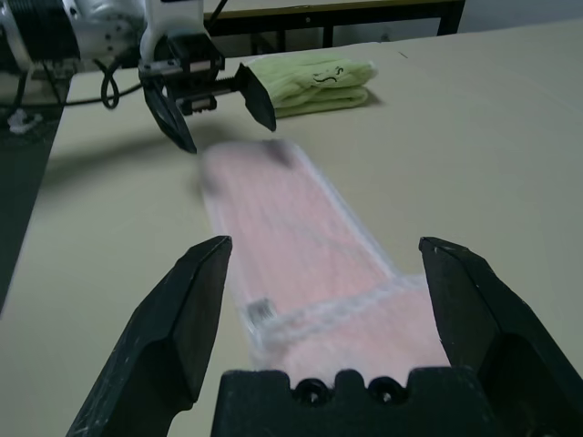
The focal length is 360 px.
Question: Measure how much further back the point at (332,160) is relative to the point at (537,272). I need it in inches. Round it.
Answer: My estimate is 5 inches.

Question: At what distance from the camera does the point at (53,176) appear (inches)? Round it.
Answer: 14 inches, roughly.

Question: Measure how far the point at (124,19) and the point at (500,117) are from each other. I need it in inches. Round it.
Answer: Looks like 19 inches.

